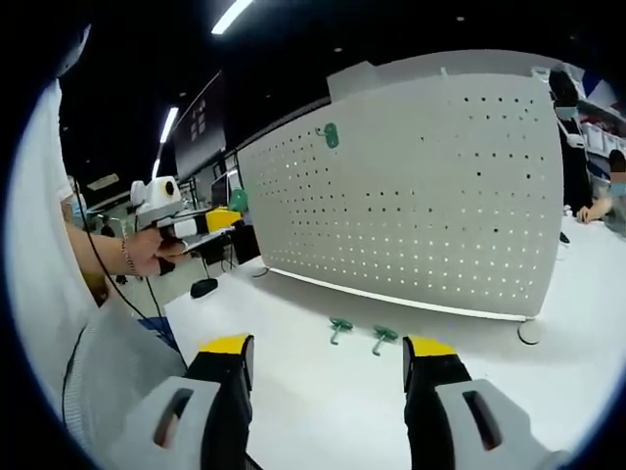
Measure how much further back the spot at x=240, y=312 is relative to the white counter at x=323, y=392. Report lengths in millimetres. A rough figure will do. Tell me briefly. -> 210 mm.
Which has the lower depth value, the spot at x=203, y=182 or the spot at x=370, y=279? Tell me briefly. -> The spot at x=370, y=279.
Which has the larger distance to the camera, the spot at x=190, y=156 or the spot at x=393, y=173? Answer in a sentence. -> The spot at x=190, y=156 sits farther back.
